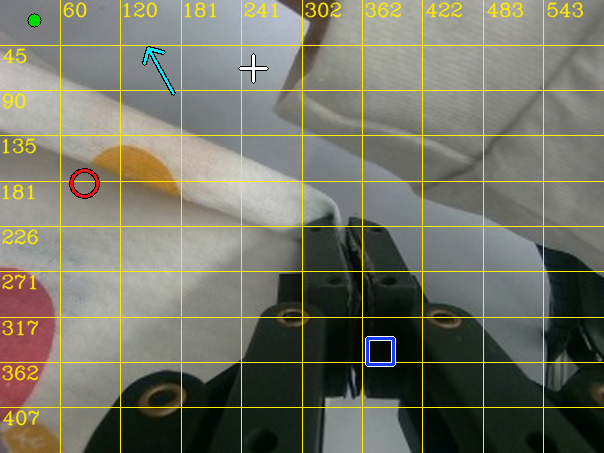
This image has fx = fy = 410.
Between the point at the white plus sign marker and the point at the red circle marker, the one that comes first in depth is the point at the red circle marker.
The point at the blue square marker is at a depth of 82 mm.
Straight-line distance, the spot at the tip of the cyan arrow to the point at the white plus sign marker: 47 mm.
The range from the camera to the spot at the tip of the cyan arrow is 167 mm.
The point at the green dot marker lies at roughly 148 mm from the camera.
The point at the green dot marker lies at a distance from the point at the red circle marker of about 81 mm.
